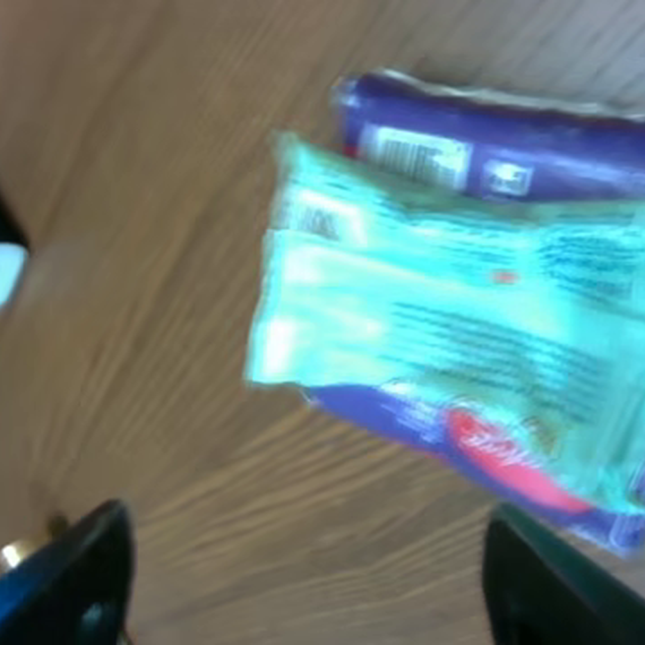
Question: With a tolerance of 0.05 m, is the gripper pointed at the purple packet at pixel (491, 144)?
Answer: Nope

Question: Estimate the camera's range to the purple packet at pixel (491, 144). Roughly is fine.
Answer: Around 0.18 m

